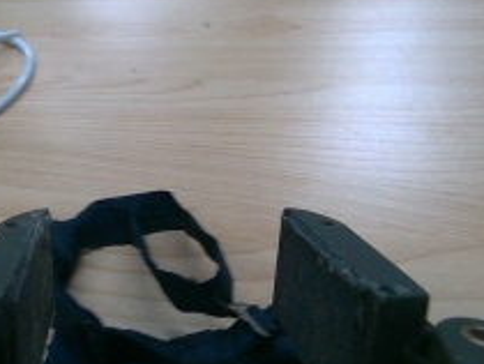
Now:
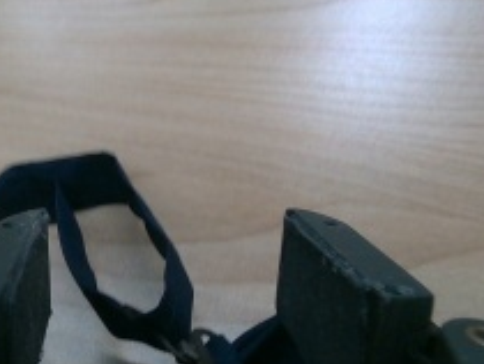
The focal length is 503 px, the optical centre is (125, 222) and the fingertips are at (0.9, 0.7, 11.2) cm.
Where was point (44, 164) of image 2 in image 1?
[119, 199]
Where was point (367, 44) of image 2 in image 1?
[351, 118]
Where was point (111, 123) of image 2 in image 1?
[162, 175]
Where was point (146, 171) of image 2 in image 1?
[190, 207]
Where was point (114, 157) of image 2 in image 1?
[170, 194]
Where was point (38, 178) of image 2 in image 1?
[115, 209]
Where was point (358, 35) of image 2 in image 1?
[343, 111]
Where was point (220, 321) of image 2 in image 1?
[253, 300]
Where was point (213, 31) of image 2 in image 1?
[234, 109]
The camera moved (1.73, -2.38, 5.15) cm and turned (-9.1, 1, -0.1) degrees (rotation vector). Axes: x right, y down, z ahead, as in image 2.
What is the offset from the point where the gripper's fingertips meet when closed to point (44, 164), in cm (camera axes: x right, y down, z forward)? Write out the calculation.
Same point in image 1: (119, 199)
Lens distortion: small
Without the rotation = (119, 199) rotated by (9.1, -1, 0.1) degrees = (110, 118)
Shift in x = 110 - 44 = 66 px
Pixels from centre = 110 - 125 = -15 px
Depth = (focal length * move right - pixels from centre * move ahead) / shift = (503 * 1.73 - (-15) * 5.15) / 66 = (870.19 - (-77.25)) / 66 = 947.44 / 66 = 14.4 cm
Right of the camera = (x - centre x) * depth / focal length = (44 - 125) * 14.4 / 503 = -2.3 cm
Down from the camera = (y - centre y) * depth / focal length = (164 - 222) * 14.4 / 503 = -1.7 cm
From the fingertips = (right, down, depth) - fingertips = (-2.3, -1.7, 14.4) - (0.9, 0.7, 11.2) = (-3.2, -2.4, 3.2) cm
Is that point where the fingertips would close? no
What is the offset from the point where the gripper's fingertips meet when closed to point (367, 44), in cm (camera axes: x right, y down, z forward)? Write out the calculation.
Same point in image 1: (351, 118)
Lens distortion: small
Without the rotation = (351, 118) rotated by (9.1, -1, 0.1) degrees = (351, 33)
Shift in x = 351 - 367 = -16 px
Pixels from centre = 351 - 125 = 226 px
Depth = (focal length * move right - pixels from centre * move ahead) / shift = (503 * 1.73 - 226 * 5.15) / (-16) = (870.19 - 1163.9) / (-16) = -293.71 / (-16) = 18.4 cm
Right of the camera = (x - centre x) * depth / focal length = (367 - 125) * 18.4 / 503 = 8.9 cm
Down from the camera = (y - centre y) * depth / focal length = (44 - 222) * 18.4 / 503 = -6.5 cm
From the fingertips = (right, down, depth) - fingertips = (8.9, -6.5, 18.4) - (0.9, 0.7, 11.2) = (8.0, -7.2, 7.2) cm
Is that point where the fingertips would close? no
